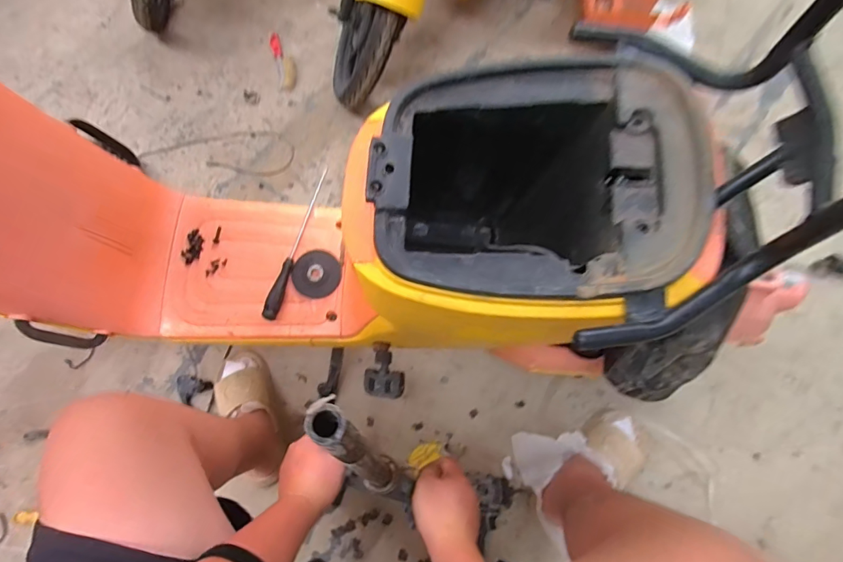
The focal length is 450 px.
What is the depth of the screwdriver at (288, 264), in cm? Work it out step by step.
Edge pixels: (324, 168), (272, 320)
Real size across the line of sight ≈ 28.0 cm
Size in the image = √((324 − 272)² + (320 − 168)²) = 161 px
Distance = focal length × real size / size in the image = 450 × 28.0 / 161 = 78.3 cm
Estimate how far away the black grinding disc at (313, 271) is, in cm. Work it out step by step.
Edge pixels: (291, 274), (341, 274)
Real size across the line of sight ≈ 8.7 cm
Size in the image = 341 − 291 = 50 px
Distance = focal length × real size / size in the image = 450 × 8.7 / 50 = 78.3 cm
